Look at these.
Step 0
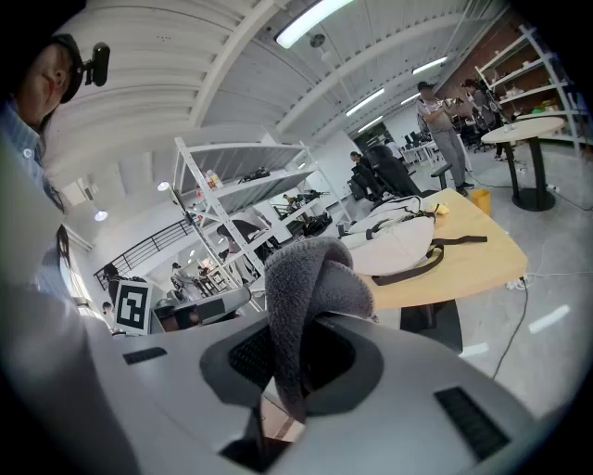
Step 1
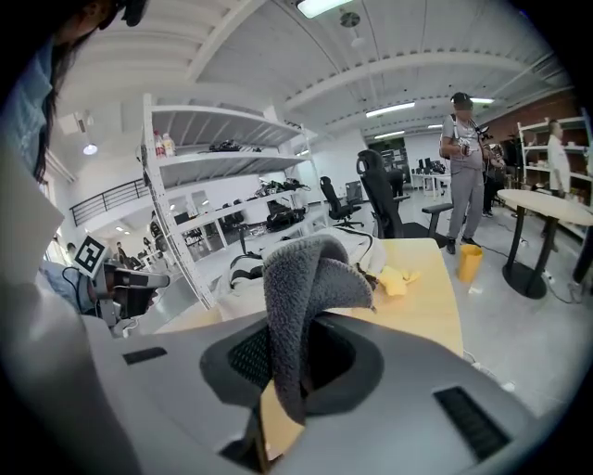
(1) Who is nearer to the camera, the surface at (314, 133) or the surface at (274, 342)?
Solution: the surface at (274, 342)
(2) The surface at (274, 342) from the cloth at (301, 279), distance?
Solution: 44 mm
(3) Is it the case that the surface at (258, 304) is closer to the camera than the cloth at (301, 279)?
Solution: no
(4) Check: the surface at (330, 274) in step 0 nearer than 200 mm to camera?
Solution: yes
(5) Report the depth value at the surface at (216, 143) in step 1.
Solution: 1342 mm
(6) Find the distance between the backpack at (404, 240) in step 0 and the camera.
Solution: 337 mm
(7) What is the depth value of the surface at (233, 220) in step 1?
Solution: 5029 mm
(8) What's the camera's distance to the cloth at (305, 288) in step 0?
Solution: 77 mm
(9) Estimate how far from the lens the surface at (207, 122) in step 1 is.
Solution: 904 mm
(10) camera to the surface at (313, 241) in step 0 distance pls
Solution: 85 mm
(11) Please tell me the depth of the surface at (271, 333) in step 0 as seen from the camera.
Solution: 78 mm
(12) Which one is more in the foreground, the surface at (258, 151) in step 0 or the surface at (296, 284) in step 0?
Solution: the surface at (296, 284) in step 0
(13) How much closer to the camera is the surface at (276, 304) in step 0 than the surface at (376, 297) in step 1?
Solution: 194 mm
